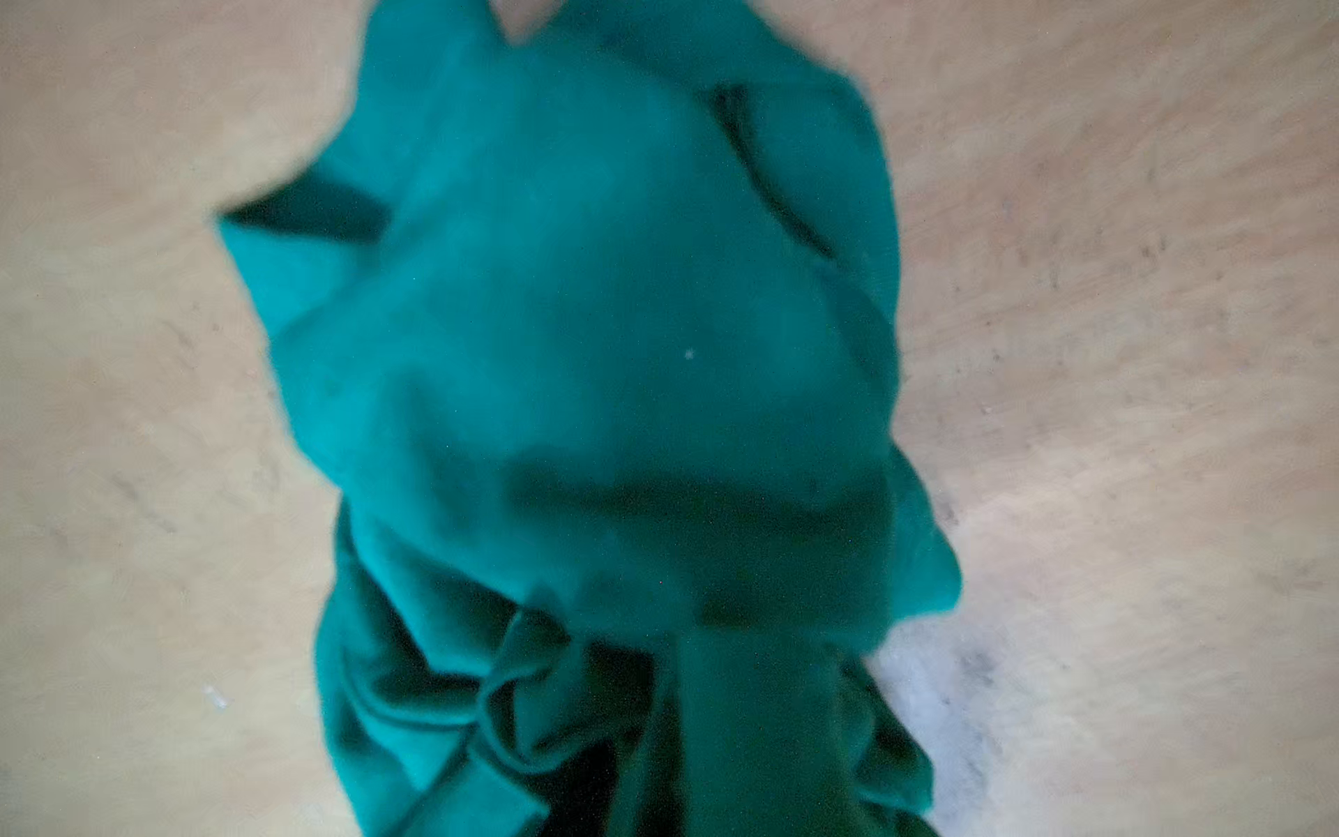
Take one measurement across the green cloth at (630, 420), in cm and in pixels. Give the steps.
Real size ≈ 13.4 cm
Edges: (328, 475), (897, 373)
Size in pixels = √((897 - 328)² + (475 - 373)²) = 578 px
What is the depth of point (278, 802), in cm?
13.8
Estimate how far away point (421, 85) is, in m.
0.105
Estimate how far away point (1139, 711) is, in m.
0.114
